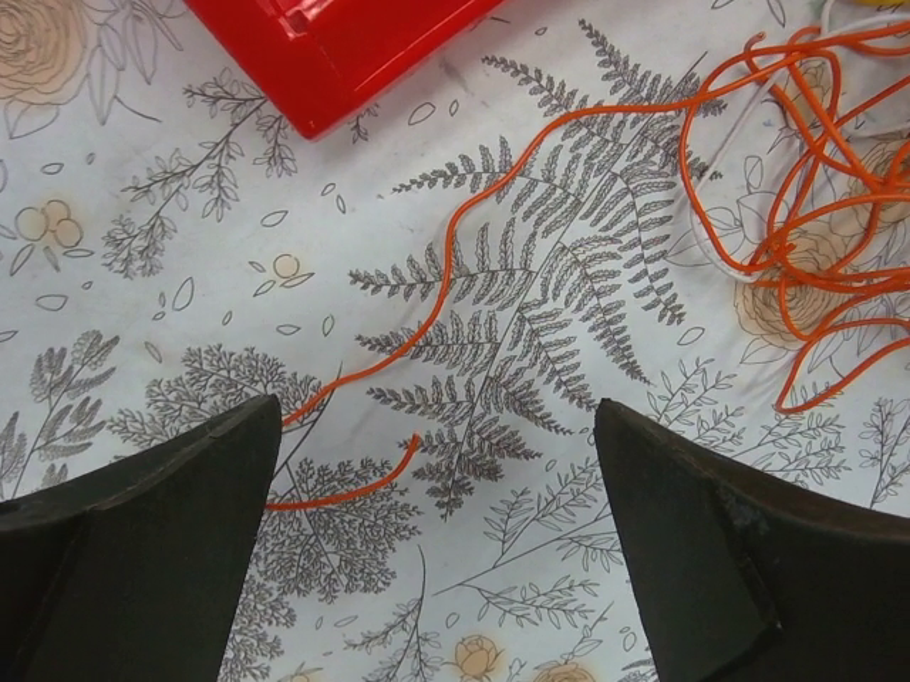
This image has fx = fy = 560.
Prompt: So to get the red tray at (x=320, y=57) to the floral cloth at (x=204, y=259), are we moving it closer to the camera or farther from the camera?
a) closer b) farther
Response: b

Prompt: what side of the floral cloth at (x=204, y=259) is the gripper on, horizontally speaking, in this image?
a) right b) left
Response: a

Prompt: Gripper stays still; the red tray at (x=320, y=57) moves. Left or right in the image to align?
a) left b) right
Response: b

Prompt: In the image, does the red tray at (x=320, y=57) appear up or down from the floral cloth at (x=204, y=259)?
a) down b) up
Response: b

